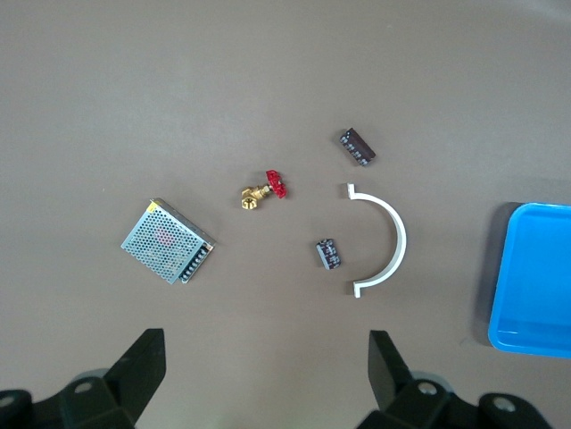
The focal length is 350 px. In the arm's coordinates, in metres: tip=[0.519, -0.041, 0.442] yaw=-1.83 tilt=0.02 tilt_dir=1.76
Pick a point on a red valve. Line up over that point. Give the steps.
Red valve: at (274, 180)
Where the gripper would land: (288, 228)
Gap right in the image ≈ -0.020 m
Gap up in the image ≈ 0.084 m
Image right, in the arm's axes = (cos(yaw), sin(yaw)) = (cos(-1.83), sin(-1.83)) = (-0.256, -0.967)
Image up, in the arm's axes = (-sin(yaw), cos(yaw)) = (0.967, -0.256)
Move = gap right × image right + gap up × image up = -0.020 × (-0.256, -0.967) + 0.084 × (0.967, -0.256) = (0.086, -0.002) m
Goal = tip + move = (0.519, -0.041) + (0.086, -0.002) = (0.605, -0.043) m
Distance to move = √(0.086² + (-0.002)²) = 0.086 m
Lined up before moving (within 0.02 m)? 0.086 ≥ 0.02, so no
